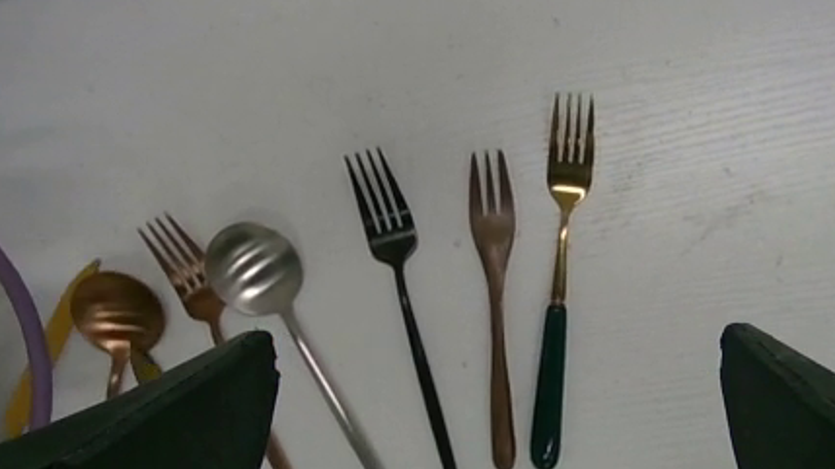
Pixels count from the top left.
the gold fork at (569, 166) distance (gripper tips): 10 inches.
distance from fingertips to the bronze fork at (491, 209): 10 inches.
